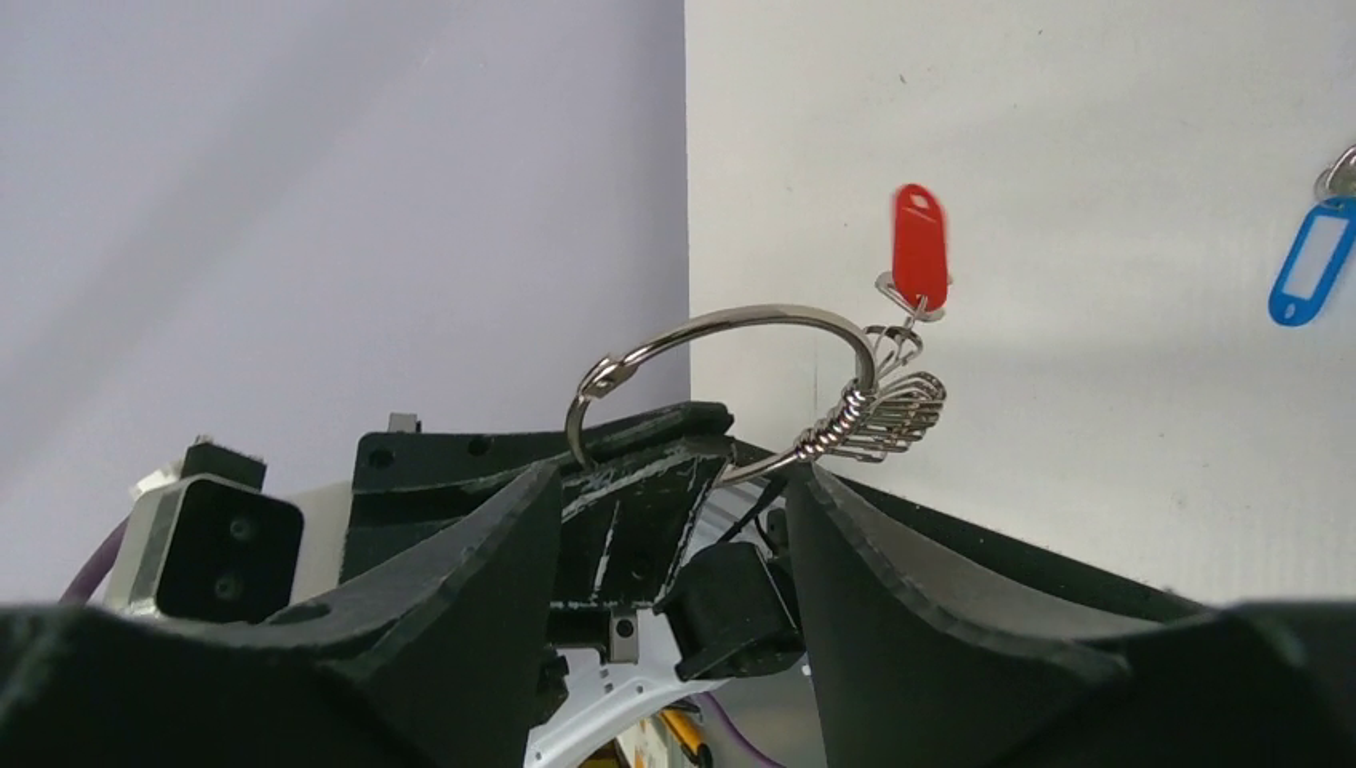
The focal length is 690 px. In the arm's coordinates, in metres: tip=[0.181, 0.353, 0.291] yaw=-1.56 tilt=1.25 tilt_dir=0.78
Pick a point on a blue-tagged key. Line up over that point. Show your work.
Blue-tagged key: pixel (1324, 240)
Going straight down, the gripper lands at: (1308, 392)
Offset right in the picture ≈ 0.000 m
Offset up in the picture ≈ 0.057 m
Picture right, in the arm's axes = (cos(yaw), sin(yaw)) = (cos(-1.56), sin(-1.56)) = (0.011, -1.000)
Picture up, in the arm's axes = (-sin(yaw), cos(yaw)) = (1.000, 0.011)
Move = offset right × picture right + offset up × picture up = 0.000 × (0.011, -1.000) + 0.057 × (1.000, 0.011) = (0.057, 0.001) m
Target = tip + move = (0.181, 0.353) + (0.057, 0.001) = (0.238, 0.354) m
Length of the move = √(0.057² + 0.001²) = 0.057 m
Lined up to begin with (within 0.02 m)? 0.057 ≥ 0.02, so no
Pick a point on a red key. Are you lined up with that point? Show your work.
Red key: pixel (920, 272)
Going straight down, the gripper lands at: (1308, 392)
Offset right in the picture ≈ -0.195 m
Offset up in the picture ≈ 0.052 m
Picture right, in the arm's axes = (cos(yaw), sin(yaw)) = (cos(-1.56), sin(-1.56)) = (0.011, -1.000)
Picture up, in the arm's axes = (-sin(yaw), cos(yaw)) = (1.000, 0.011)
Move = offset right × picture right + offset up × picture up = -0.195 × (0.011, -1.000) + 0.052 × (1.000, 0.011) = (0.050, 0.196) m
Target = tip + move = (0.181, 0.353) + (0.050, 0.196) = (0.231, 0.549) m
Length of the move = √(0.050² + 0.196²) = 0.202 m
Lined up (within 0.02 m)? 0.202 ≥ 0.02, so no
